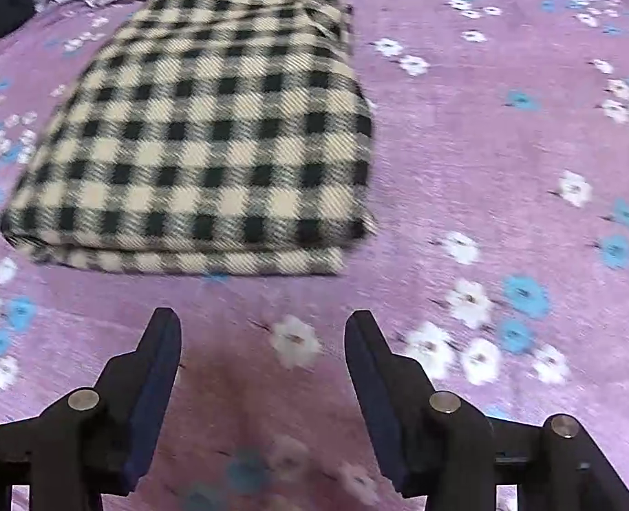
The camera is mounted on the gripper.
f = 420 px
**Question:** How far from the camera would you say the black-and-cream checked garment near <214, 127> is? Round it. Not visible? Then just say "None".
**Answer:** 24 centimetres

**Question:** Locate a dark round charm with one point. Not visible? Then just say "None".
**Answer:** None

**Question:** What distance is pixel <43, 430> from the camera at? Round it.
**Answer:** 6 centimetres

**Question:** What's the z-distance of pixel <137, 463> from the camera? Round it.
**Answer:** 7 centimetres

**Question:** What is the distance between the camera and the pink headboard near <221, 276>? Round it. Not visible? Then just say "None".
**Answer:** None

